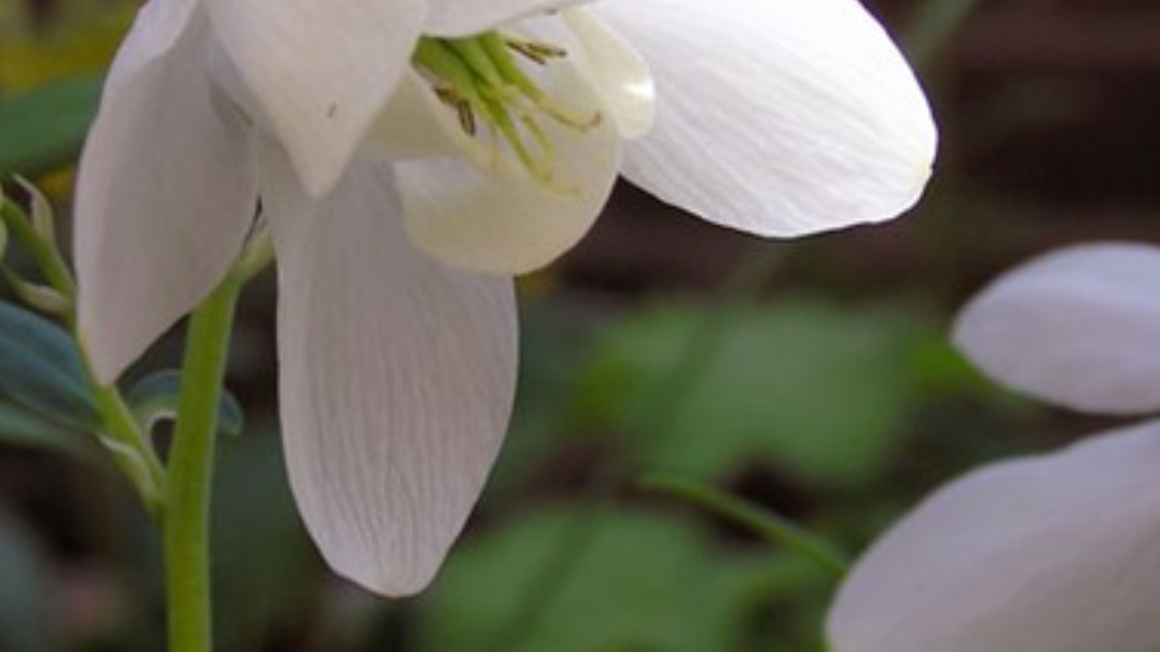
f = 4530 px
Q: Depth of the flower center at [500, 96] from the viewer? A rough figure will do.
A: That's 259 mm.
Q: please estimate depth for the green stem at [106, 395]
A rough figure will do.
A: About 272 mm from the camera.
